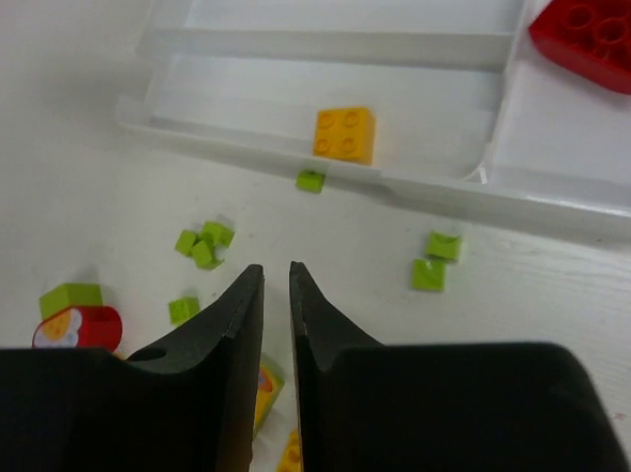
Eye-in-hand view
Q1. After a horizontal flip of the picture, which one should I tell a viewer is the rightmost, the yellow-orange brick located at (x=344, y=134) or the red brick located at (x=587, y=31)?
[A] the red brick
[B] the yellow-orange brick
A1. [B] the yellow-orange brick

Q2. If we keep only the pixel columns to the right of the yellow-orange brick located at (x=344, y=134)'s center, is the red brick located at (x=587, y=31)'s center kept?
[A] no
[B] yes
A2. [B] yes

Q3. If this image were a map with north pointing up, which of the red brick located at (x=587, y=31) or the yellow-orange brick located at (x=344, y=134) would lie further north?
[A] the red brick
[B] the yellow-orange brick
A3. [A] the red brick

Q4. With pixel rows counted downward from the top edge, which has the larger row number, the red brick located at (x=587, y=31) or the yellow-orange brick located at (x=344, y=134)?
[A] the red brick
[B] the yellow-orange brick
A4. [B] the yellow-orange brick

